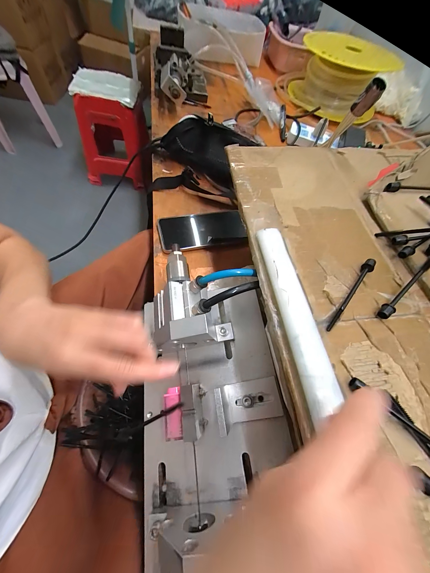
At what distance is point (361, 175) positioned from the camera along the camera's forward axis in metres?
0.31

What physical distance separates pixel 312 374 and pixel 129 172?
1618mm

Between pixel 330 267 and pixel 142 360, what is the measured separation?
204mm

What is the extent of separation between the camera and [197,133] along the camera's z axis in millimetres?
424

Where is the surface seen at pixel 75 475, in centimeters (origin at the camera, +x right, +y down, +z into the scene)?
(-21.9, 29.8, 33.2)

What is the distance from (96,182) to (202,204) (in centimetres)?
137.8

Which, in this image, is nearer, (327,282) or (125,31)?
(327,282)

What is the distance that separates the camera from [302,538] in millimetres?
65

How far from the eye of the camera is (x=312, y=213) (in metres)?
0.26

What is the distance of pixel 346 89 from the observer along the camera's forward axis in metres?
0.63

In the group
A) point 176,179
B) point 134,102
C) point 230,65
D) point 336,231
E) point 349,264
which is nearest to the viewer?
point 349,264

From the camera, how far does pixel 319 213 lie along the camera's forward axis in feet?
0.86

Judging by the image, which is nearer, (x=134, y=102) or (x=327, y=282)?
(x=327, y=282)

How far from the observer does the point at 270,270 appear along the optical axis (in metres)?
0.20

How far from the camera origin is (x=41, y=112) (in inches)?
57.87

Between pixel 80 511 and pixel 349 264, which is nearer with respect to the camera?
pixel 349 264

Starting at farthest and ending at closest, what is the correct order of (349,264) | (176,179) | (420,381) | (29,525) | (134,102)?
(134,102), (176,179), (29,525), (349,264), (420,381)

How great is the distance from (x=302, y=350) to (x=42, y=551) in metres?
0.42

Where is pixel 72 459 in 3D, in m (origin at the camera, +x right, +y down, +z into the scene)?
(-0.233, 0.284, 0.344)

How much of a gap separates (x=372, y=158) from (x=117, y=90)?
136.2 centimetres

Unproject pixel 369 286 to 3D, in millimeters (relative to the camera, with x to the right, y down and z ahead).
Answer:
(156, 0, 212)

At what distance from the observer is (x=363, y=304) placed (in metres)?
0.20
